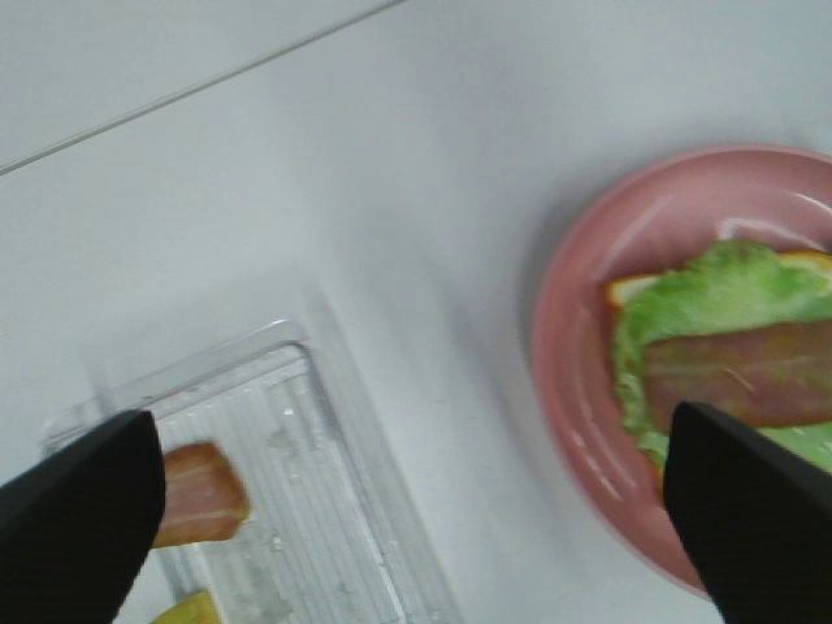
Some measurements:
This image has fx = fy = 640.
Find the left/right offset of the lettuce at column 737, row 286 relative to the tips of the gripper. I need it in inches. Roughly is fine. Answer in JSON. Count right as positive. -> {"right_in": 6}
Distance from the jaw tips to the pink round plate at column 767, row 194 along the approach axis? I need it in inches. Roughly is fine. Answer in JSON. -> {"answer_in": 8}
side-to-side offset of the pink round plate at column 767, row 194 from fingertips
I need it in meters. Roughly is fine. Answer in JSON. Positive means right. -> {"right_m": 0.18}
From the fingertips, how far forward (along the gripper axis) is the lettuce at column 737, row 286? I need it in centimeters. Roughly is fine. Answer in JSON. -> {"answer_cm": 17}
